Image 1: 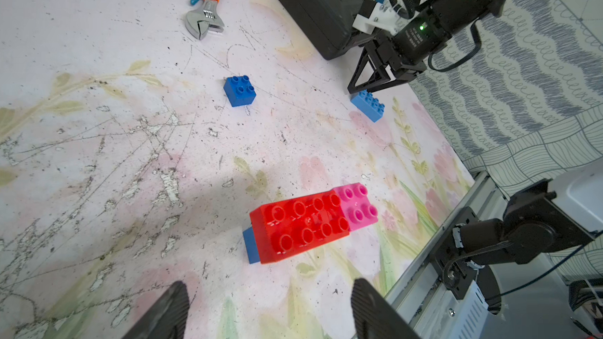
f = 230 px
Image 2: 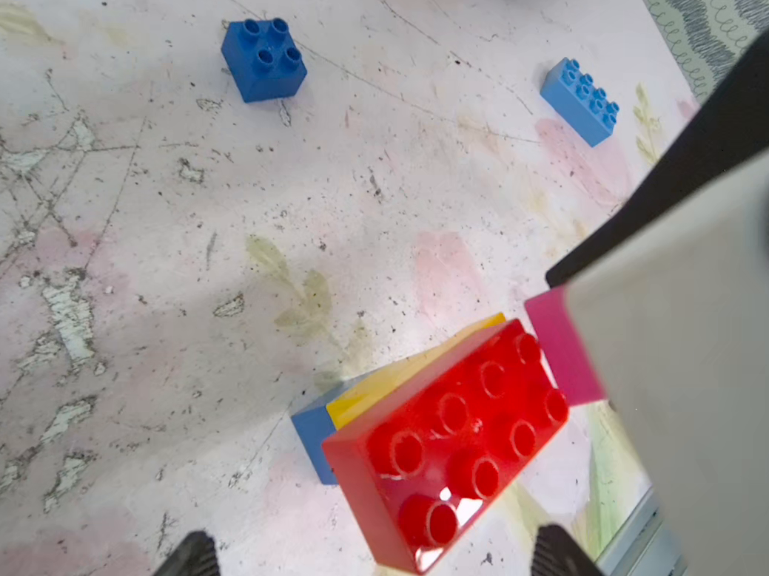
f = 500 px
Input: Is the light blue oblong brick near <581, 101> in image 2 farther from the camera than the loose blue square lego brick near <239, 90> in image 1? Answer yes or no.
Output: yes
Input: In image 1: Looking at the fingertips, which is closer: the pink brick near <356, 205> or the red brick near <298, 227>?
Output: the red brick
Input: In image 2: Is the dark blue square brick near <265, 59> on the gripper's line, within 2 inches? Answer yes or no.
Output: no
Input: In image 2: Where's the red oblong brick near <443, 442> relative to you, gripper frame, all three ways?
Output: right 0.6 inches; up 0.0 inches; forward 1.1 inches
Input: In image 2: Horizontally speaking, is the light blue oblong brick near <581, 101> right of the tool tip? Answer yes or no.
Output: yes
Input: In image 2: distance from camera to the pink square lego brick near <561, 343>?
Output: approx. 5.6 inches
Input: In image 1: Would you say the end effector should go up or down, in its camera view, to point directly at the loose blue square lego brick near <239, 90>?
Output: up
